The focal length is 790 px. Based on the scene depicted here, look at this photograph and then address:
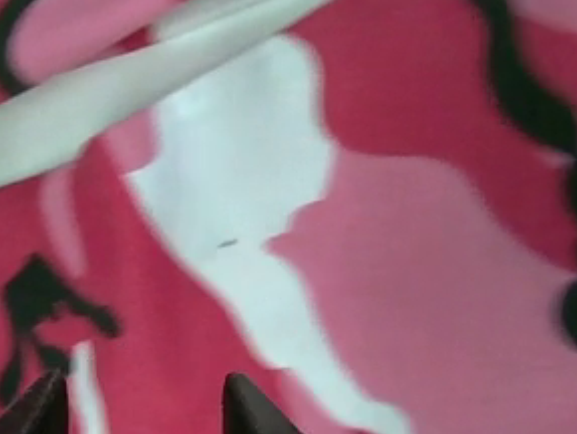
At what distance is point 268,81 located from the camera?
0.838ft

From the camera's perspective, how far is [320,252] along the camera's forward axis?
256 mm

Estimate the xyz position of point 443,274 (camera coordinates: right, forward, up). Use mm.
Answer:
(44, 239, -17)

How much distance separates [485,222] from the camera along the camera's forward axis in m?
0.232

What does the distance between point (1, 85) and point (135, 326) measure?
9.9 centimetres

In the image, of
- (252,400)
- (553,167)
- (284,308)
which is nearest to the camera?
(252,400)

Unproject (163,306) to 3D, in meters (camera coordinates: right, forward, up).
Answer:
(-0.045, 0.280, -0.032)

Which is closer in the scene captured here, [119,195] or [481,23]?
[481,23]

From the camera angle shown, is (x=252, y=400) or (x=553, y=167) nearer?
(x=252, y=400)

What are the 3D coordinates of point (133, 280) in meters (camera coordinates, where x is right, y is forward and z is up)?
(-0.057, 0.283, -0.023)

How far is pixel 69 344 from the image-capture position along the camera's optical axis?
30.4 cm

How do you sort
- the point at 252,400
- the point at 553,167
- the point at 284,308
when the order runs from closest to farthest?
the point at 252,400
the point at 553,167
the point at 284,308

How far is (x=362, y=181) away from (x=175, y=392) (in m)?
0.104

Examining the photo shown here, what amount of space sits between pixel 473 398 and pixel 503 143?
2.90 inches

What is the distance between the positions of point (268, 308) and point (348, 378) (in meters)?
0.035

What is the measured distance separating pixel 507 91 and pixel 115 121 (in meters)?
0.134

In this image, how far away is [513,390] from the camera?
0.232 metres

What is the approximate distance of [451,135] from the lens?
9.20 inches

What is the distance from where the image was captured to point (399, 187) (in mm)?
242

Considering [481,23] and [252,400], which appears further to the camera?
[481,23]

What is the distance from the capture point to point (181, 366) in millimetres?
281

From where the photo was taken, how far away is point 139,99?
279mm

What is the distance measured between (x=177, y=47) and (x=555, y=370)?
0.507ft
